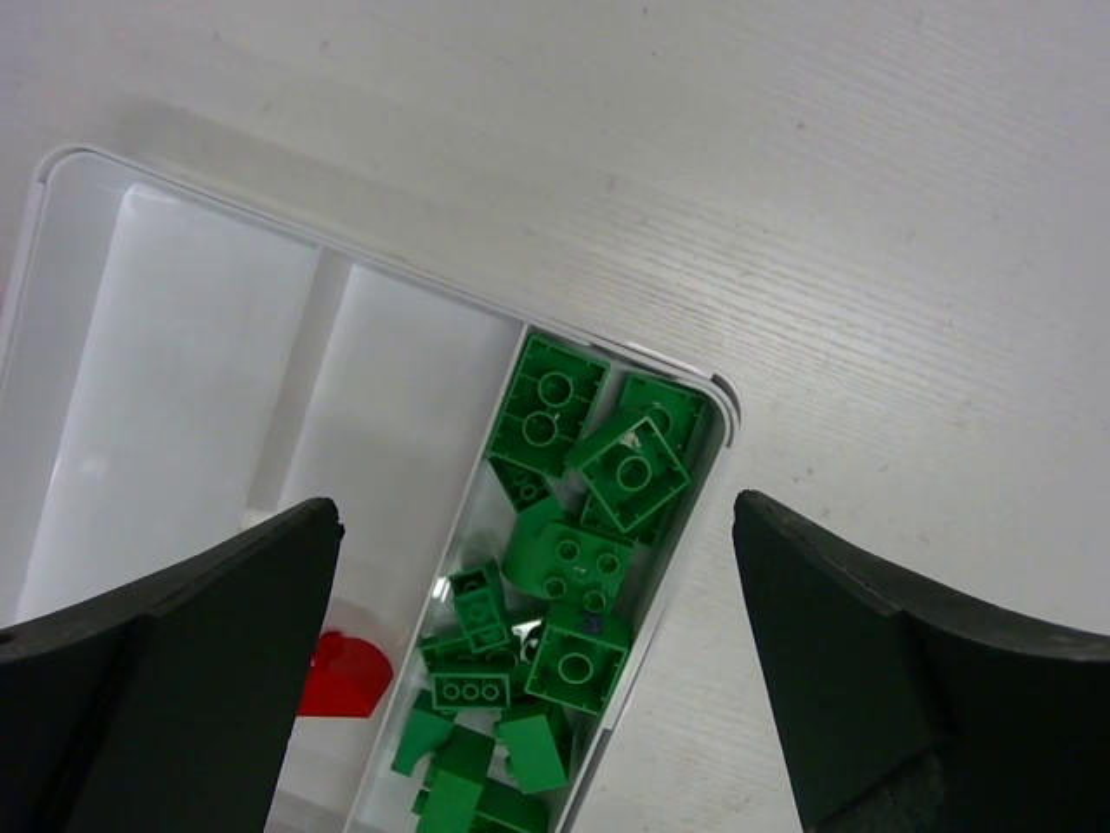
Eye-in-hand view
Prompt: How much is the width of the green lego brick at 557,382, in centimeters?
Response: Probably around 3.1 cm.

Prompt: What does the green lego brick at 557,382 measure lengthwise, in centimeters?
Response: Somewhere around 4.6 cm.

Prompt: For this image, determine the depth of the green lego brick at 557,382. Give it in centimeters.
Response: Somewhere near 25.9 cm.

